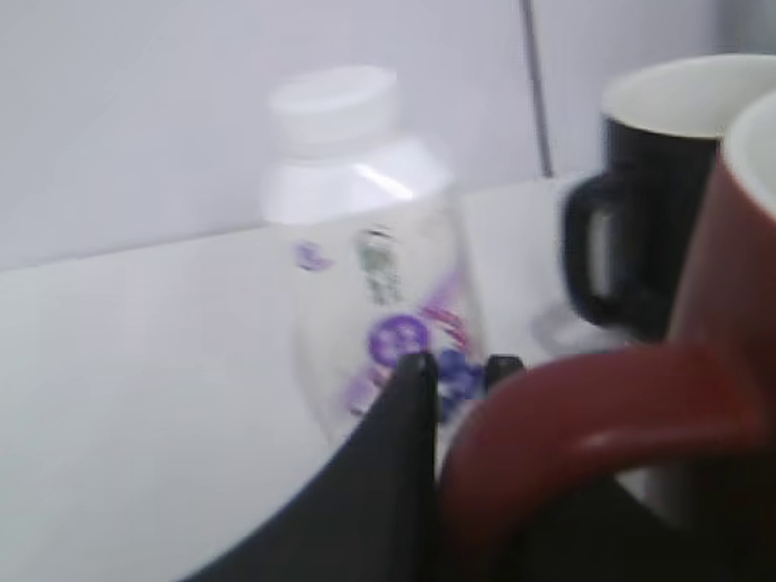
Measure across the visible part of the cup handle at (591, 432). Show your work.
Actual span ≈ 3.5 cm
Edge pixels: (439, 504), (735, 366)
Apparent span = √((735 − 439)² + (504 − 366)²) = 327 px
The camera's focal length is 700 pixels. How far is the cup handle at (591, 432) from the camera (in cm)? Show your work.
Distance from the camera = focal length × actual span / apparent span = 700 × 3.5 / 327 = 7.5 cm
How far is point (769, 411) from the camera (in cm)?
7.1
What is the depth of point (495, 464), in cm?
7.2
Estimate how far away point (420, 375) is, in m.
0.105
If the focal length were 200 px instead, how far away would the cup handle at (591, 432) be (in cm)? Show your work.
Distance from the camera = focal length × actual span / apparent span = 200 × 3.5 / 327 = 2.1 cm
